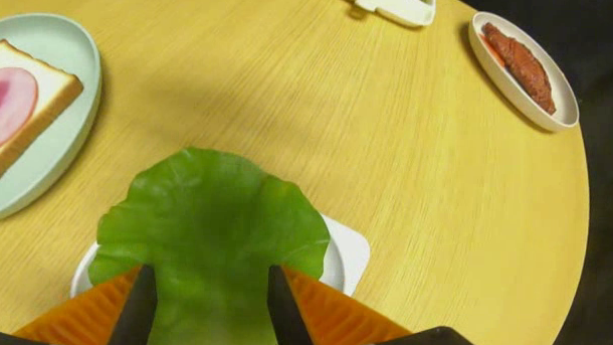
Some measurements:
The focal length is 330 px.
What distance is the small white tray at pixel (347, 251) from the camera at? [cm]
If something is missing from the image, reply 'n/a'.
~19.8 cm.

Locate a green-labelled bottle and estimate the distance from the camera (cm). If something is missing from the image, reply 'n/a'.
n/a

